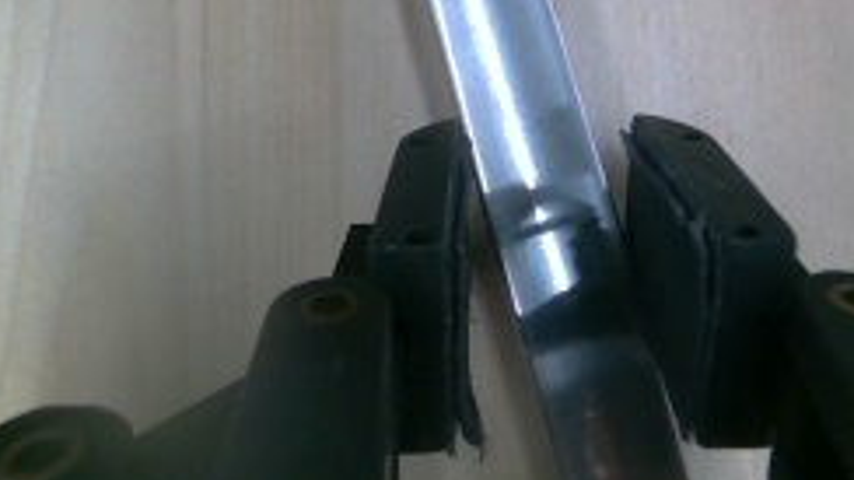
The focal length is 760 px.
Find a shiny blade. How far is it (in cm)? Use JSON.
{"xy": [540, 180], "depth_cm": 9.2}
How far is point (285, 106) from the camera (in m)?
0.118
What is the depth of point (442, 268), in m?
0.069
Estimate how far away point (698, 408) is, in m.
0.074
